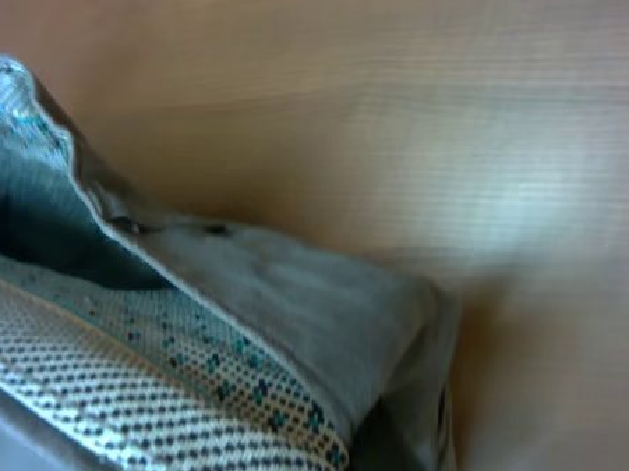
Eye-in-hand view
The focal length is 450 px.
[request] How far is point 356,255 from where the picture was taken? (in centimeters) Roughly is fine. Use a full sentence.
[reply] The distance from the camera to point 356,255 is 28 cm.
[request] Could you estimate how far point 45,20 is from the camera? (in centimeters) Roughly is fine. Use a full sentence.
[reply] The camera is separated from point 45,20 by 41 cm.
[request] Pick the farther one: point 17,45 or point 388,244. Use a full sentence.
[reply] Comparing point 388,244 and point 17,45, the more distant object is point 17,45.
[request] Q: distance between point 477,14 and point 600,6? (in centimeters) Roughly is fine. Use a full sentence.
[reply] The real-world distance between point 477,14 and point 600,6 is approximately 6 cm.
[request] Is point 477,14 more distant from the camera than 10 cm?
[reply] yes
[request] Checking: how far is point 600,6 from my camera right now? (in centimeters) Roughly is fine. Use a full sentence.
[reply] Point 600,6 lies at roughly 23 cm from the camera.
[request] Looking at this photo, what's the depth of point 368,43? (in centimeters) Roughly is fine. Use a full sentence.
[reply] Measured from the camera, point 368,43 is 28 cm away.
